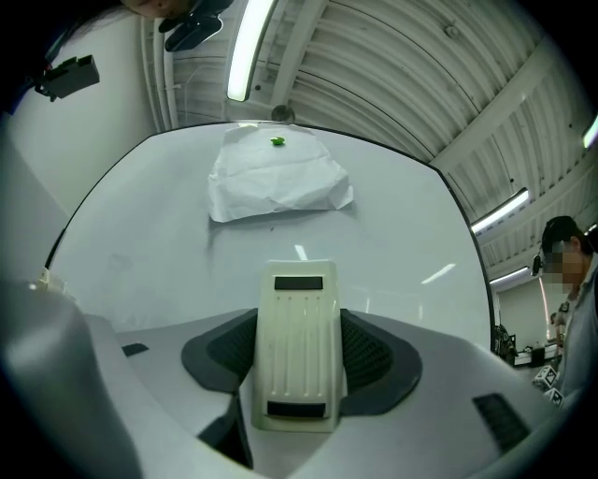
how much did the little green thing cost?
can't tell from the photo

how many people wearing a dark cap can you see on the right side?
just one

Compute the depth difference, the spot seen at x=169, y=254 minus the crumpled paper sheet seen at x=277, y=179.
-0.062 m

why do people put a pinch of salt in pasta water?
it seasons the pasta while it cooks so it doesn't taste bland.

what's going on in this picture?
it's a fisheye view from a gripper over a shiny white surface with a wrinkled white sheet and a small green thing on it, with a person off to the right and ceiling lights above.

